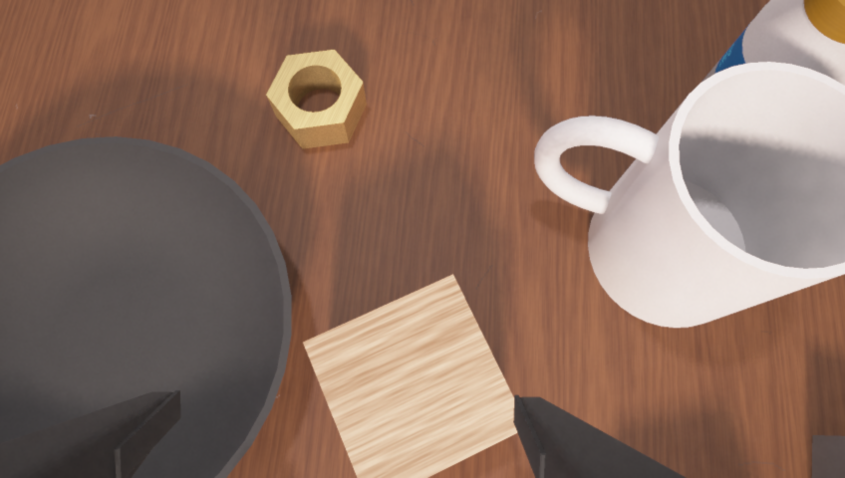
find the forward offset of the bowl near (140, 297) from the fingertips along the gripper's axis 4 in
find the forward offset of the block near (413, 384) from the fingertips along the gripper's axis 2 in
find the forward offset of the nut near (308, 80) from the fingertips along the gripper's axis 6 in
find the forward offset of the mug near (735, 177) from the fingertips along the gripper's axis 4 in
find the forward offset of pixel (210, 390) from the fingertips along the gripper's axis 4 in
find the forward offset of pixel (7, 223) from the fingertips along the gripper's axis 4 in
